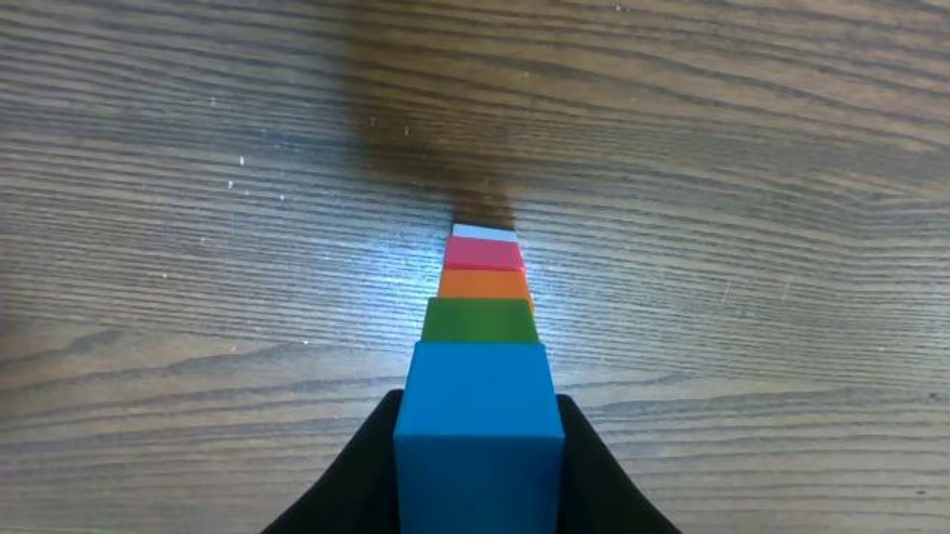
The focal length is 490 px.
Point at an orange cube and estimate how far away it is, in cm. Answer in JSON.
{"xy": [499, 281], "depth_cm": 13.9}
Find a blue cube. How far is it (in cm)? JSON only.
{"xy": [480, 432], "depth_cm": 7.3}
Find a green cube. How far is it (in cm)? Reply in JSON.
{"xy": [463, 319], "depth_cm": 10.1}
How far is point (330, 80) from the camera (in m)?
0.180
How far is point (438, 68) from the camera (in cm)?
17.9
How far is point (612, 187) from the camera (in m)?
0.195
